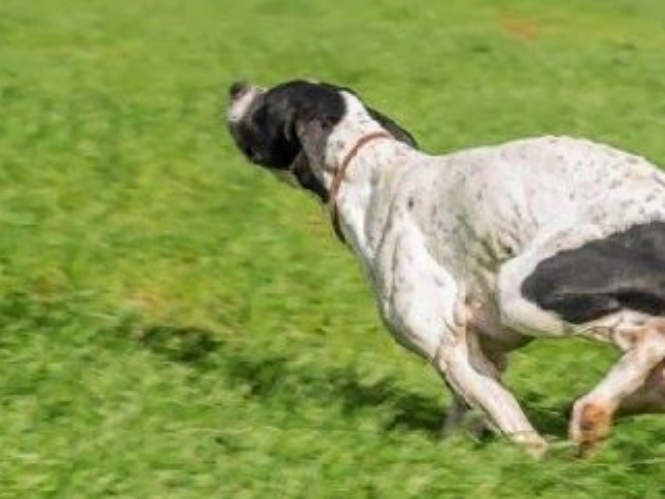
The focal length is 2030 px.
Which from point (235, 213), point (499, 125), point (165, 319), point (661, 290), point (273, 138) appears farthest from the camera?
point (499, 125)

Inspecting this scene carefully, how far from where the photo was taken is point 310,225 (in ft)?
46.4

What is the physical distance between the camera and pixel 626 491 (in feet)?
24.9

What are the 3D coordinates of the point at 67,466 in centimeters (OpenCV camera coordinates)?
(-91, 75, 695)

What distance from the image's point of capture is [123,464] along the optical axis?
7.09m

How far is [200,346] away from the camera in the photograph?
9846mm

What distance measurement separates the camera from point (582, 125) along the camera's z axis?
62.4 feet

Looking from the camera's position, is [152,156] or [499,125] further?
[499,125]

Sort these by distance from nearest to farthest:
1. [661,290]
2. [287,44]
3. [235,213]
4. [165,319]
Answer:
[661,290] < [165,319] < [235,213] < [287,44]

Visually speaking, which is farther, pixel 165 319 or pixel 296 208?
pixel 296 208

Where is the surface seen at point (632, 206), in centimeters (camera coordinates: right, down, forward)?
(107, -15, 729)

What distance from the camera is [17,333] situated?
9484 mm

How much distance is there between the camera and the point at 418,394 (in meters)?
9.32

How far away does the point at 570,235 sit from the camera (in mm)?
7326

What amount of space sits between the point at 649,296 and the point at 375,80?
13.8m

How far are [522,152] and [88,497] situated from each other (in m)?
2.22

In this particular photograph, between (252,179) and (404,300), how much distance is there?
296 inches

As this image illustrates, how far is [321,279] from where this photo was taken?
12.3 meters

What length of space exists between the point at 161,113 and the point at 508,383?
8077 mm

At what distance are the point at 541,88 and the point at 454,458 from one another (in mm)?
14007

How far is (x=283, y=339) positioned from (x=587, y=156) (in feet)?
11.0

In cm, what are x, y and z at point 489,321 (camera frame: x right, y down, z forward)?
(60, 27, 778)
